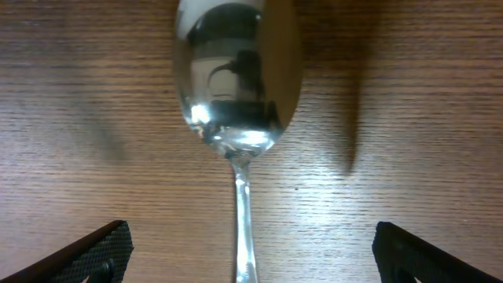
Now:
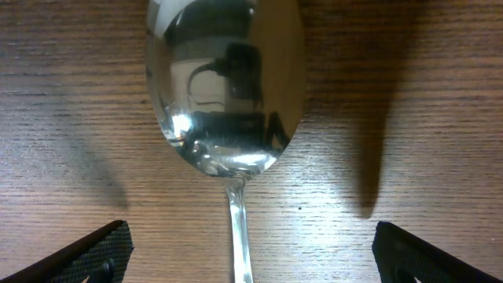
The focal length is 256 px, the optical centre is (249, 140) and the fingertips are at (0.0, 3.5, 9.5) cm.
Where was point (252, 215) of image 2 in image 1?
[254, 194]
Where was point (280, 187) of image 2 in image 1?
[279, 169]
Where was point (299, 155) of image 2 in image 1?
[296, 140]
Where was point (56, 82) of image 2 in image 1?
[94, 74]
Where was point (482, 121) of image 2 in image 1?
[450, 114]
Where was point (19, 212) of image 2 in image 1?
[49, 189]
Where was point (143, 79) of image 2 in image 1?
[167, 73]
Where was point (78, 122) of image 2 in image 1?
[109, 108]
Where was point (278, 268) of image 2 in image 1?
[276, 245]
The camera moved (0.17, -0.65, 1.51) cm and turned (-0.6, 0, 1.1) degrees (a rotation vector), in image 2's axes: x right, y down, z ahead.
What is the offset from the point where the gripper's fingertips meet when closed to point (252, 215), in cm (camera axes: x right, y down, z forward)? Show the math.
In image 1: (254, 194)
Lens distortion: small
Corrected for the turn = (254, 194) rotated by (0.6, 0, -1.1) degrees = (255, 191)
Shift in y = 191 − 215 = -24 px
Pixels from centre = 191 − 140 = 51 px
Depth = (focal length × move down − pixels from centre × move ahead) / shift = (256 × (-0.65) − 51 × 1.51) / (-24) = (-166.4 − 77.01) / (-24) = -243.41 / (-24) = 10.1 cm
Right of the camera = (x − centre x) × depth / focal length = (252 − 249) × 10.1 / 256 = 0.1 cm
Down from the camera = (y − centre y) × depth / focal length = (215 − 140) × 10.1 / 256 = 3.0 cm
From the fingertips = (right, down, depth) − fingertips = (0.1, 3.0, 10.1) − (0.0, 3.5, 9.5) = (0.1, -0.5, 0.6) cm
Between the fingers? maybe
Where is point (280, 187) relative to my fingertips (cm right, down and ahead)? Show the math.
In image 1: (279, 169)
Lens distortion: small
Corrected for the turn = (279, 169) rotated by (0.6, 0, -1.1) degrees = (279, 166)
Shift in y = 166 − 187 = -21 px
Pixels from centre = 166 − 140 = 26 px
Depth = (focal length × move down − pixels from centre × move ahead) / shift = (256 × (-0.65) − 26 × 1.51) / (-21) = (-166.4 − 39.26) / (-21) = -205.66 / (-21) = 9.8 cm
Right of the camera = (x − centre x) × depth / focal length = (280 − 249) × 9.8 / 256 = 1.2 cm
Down from the camera = (y − centre y) × depth / focal length = (187 − 140) × 9.8 / 256 = 1.8 cm
From the fingertips = (right, down, depth) − fingertips = (1.2, 1.8, 9.8) − (0.0, 3.5, 9.5) = (1.2, -1.7, 0.3) cm
Between the fingers? maybe
